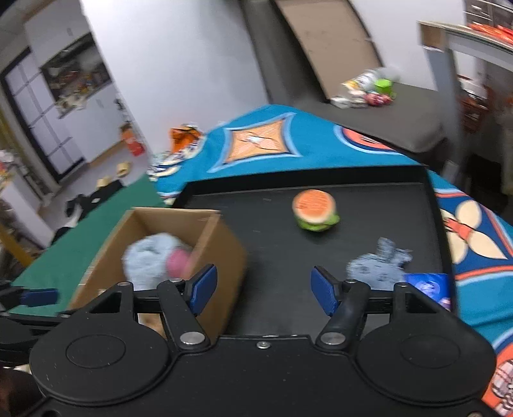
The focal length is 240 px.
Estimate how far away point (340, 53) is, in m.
0.651
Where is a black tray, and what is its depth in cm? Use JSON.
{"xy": [392, 203], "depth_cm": 29.5}
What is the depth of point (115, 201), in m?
0.547
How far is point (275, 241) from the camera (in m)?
0.318
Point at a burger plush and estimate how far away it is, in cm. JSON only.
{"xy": [314, 207], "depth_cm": 29.5}
